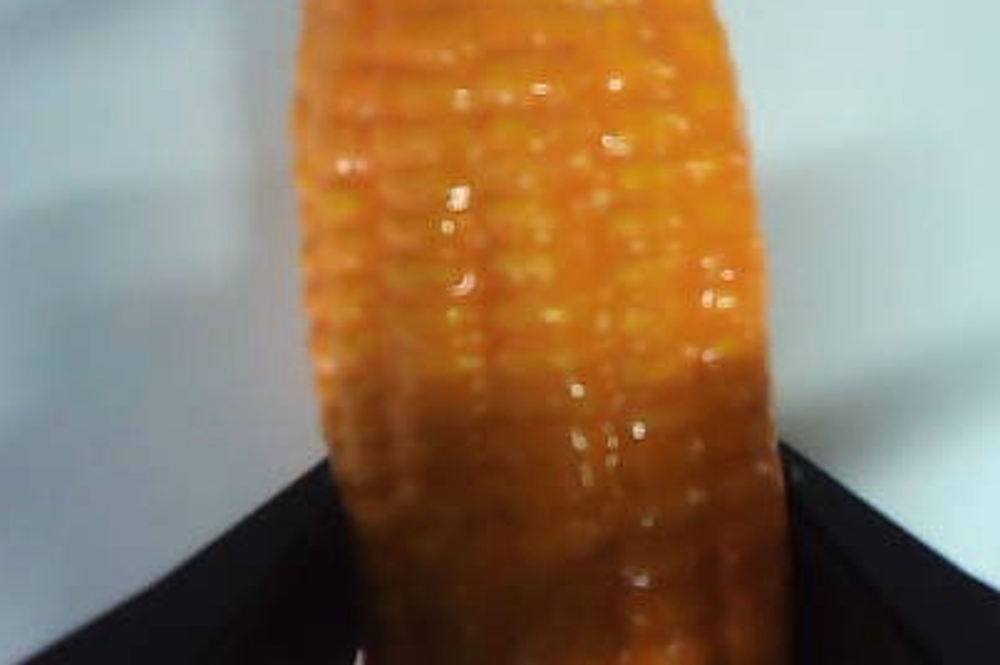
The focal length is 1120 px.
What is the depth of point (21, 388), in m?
0.147
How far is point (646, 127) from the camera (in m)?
0.103
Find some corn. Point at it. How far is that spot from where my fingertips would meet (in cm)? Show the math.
Where the fingertips would meet: pixel (564, 477), depth ≈ 13.3 cm
Corn: pixel (542, 326), depth ≈ 10.0 cm
Ahead = object depth - fingertip depth = 10.0 - 13.3 = -3.3 cm
Right of the fingertips ≈ -0.2 cm
Down from the fingertips ≈ -2.0 cm
Straight-line distance = sqrt(ahead^2 + right^2 + down^2) = sqrt((-3.3)^2 + (-0.2)^2 + (-2.0)^2) = 3.9 cm
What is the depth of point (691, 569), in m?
0.103
